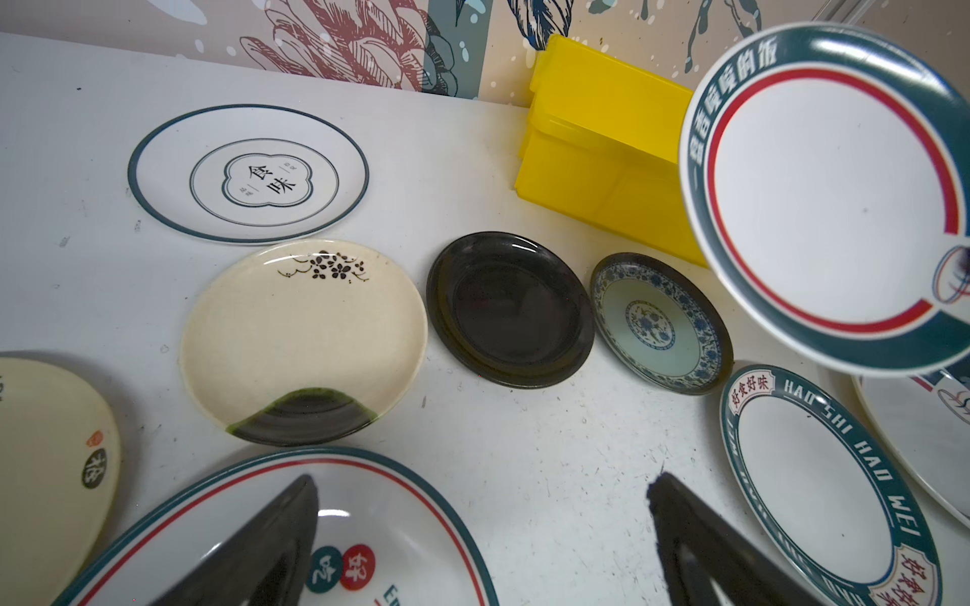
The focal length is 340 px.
jaws-to-thin-ringed plate at column 247, row 174 translation ... 212 mm to the left, then 41 mm up, then 267 mm forward
the dark-rimmed plate at column 818, row 483 horizontal offset from tool tip ... 291 mm to the right
camera depth of the dark-rimmed plate at column 818, row 483 ... 292 mm
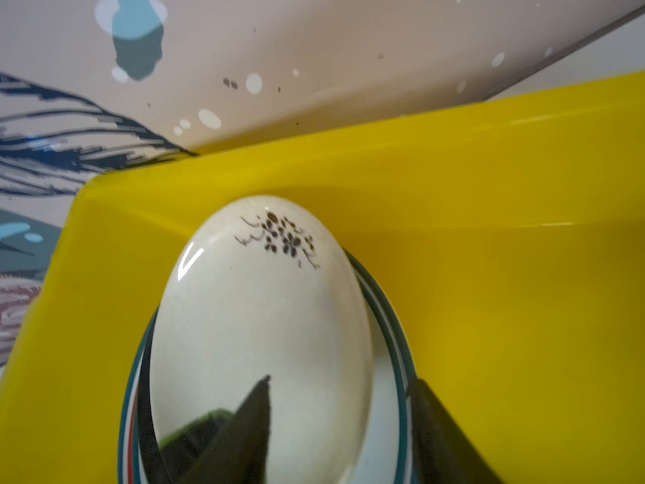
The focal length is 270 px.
the flowered cream plate at column 256, row 313 horizontal offset from tool tip ... 45 mm to the left
camera depth of the flowered cream plate at column 256, row 313 ... 150 mm
